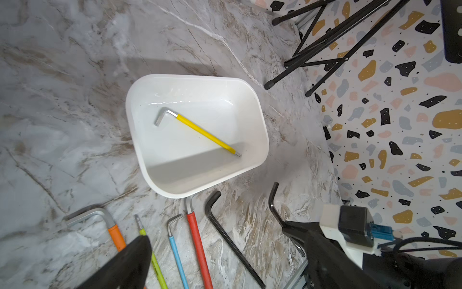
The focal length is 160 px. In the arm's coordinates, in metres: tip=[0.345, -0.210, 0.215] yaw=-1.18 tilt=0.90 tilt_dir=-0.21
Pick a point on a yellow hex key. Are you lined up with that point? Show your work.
Yellow hex key: pixel (205, 133)
Going straight down, the gripper lands at: (153, 211)
Offset right in the picture ≈ 0.077 m
Offset up in the picture ≈ 0.131 m
Picture right, in the arm's axes = (cos(yaw), sin(yaw)) = (cos(-1.18), sin(-1.18)) = (0.381, -0.925)
Picture up, in the arm's axes = (-sin(yaw), cos(yaw)) = (0.925, 0.381)
Move = offset right · picture right + offset up · picture up = 0.077 · (0.381, -0.925) + 0.131 · (0.925, 0.381) = (0.151, -0.021) m
Goal = tip + move = (0.345, -0.210) + (0.151, -0.021) = (0.496, -0.231) m
Length of the move = √(0.151² + (-0.021)²) = 0.152 m
Lined up (within 0.02 m)? 0.152 ≥ 0.02, so no
